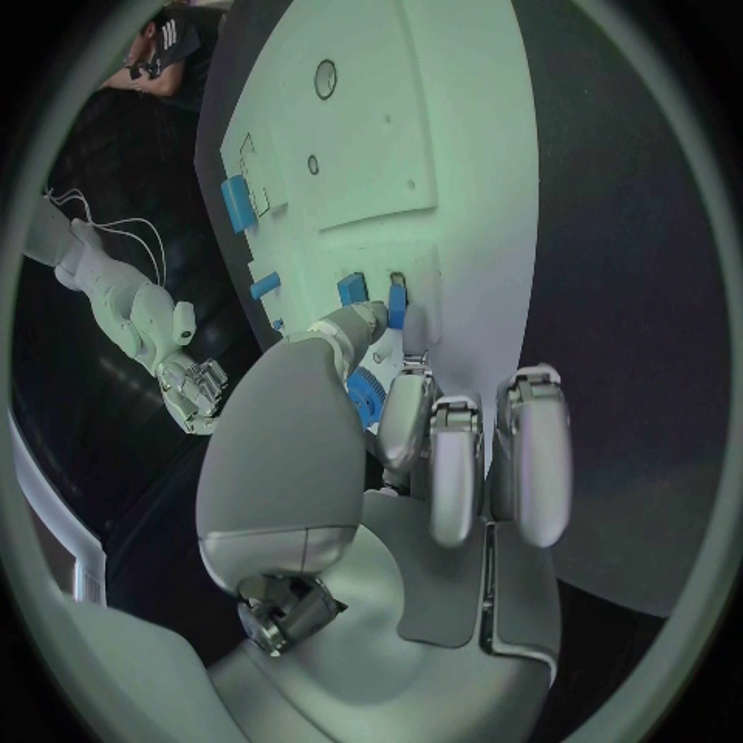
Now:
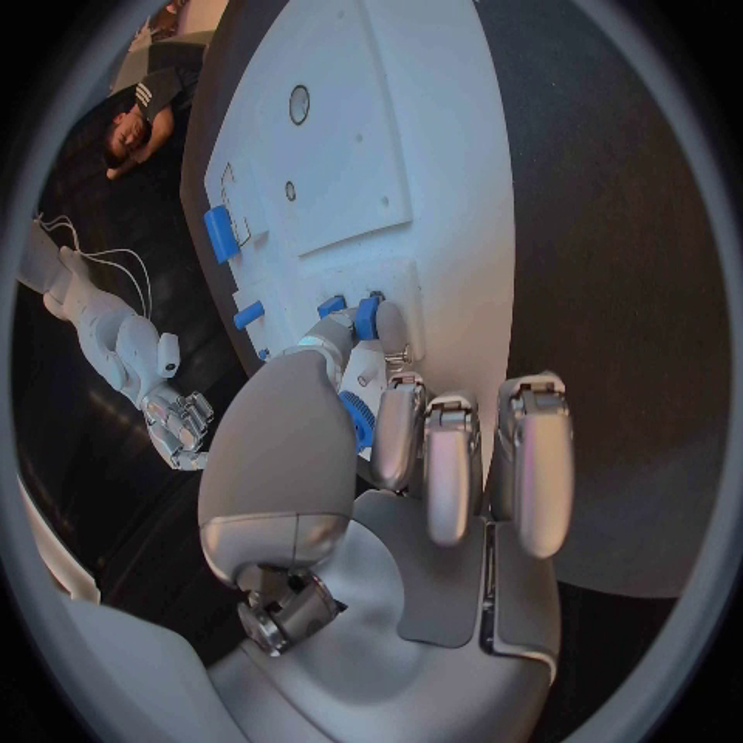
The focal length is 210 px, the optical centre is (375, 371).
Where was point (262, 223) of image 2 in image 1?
[281, 195]
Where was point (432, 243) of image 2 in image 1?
[455, 231]
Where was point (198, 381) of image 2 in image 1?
[211, 346]
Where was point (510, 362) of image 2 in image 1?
[521, 359]
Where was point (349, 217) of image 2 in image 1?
[373, 197]
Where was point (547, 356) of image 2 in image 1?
[558, 356]
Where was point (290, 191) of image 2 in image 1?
[313, 165]
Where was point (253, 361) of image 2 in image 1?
[266, 331]
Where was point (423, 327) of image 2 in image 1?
[440, 311]
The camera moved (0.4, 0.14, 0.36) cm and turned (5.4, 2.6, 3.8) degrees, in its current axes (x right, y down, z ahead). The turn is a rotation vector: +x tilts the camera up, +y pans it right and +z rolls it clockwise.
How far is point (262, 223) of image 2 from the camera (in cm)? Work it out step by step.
Match in image 1: (281, 195)
Lens distortion: too large to triangulate
Depth ≈ 16.7 cm
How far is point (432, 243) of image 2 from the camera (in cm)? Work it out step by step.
Match in image 1: (455, 231)
Lens distortion: too large to triangulate
Depth ≈ 10.0 cm
